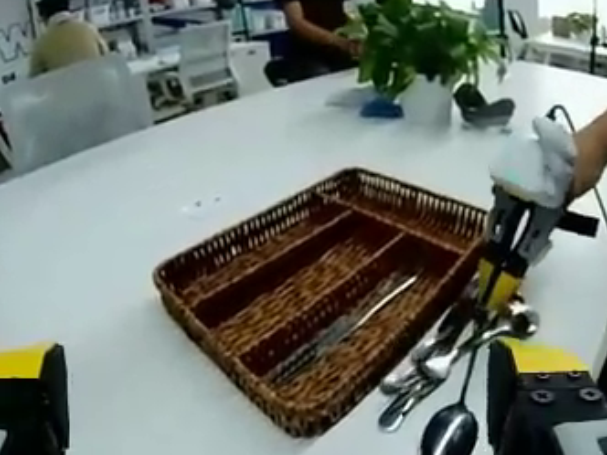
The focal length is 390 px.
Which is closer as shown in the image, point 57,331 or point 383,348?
point 383,348

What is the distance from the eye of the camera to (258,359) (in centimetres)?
33.7

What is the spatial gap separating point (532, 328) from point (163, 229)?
0.534 metres

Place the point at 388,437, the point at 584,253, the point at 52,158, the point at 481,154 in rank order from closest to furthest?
1. the point at 388,437
2. the point at 584,253
3. the point at 481,154
4. the point at 52,158

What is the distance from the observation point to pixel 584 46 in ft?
8.281

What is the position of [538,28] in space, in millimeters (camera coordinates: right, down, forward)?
(3280, -2540, 4019)

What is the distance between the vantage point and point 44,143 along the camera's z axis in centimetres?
94.1

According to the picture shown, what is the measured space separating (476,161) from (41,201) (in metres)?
0.925

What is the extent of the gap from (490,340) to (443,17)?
65.4cm

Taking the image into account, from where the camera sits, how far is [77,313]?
1.382 feet

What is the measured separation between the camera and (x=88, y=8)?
4002mm

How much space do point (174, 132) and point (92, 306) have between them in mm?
705

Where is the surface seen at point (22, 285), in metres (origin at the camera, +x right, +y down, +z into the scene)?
(-0.416, 0.101, 0.466)

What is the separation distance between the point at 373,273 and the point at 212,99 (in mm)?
2901

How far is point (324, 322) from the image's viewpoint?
387 mm

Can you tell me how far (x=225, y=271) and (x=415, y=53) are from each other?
60.9 cm

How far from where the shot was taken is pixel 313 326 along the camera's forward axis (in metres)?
0.377

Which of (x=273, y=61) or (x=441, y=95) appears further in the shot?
(x=273, y=61)

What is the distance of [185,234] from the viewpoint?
56.7 cm

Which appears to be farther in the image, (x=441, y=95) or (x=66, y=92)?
(x=66, y=92)

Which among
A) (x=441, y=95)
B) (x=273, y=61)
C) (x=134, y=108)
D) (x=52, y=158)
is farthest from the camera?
(x=273, y=61)

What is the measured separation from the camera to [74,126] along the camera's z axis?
3.254ft

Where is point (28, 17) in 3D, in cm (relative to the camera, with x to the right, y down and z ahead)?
(-359.8, -270.1, 356.3)
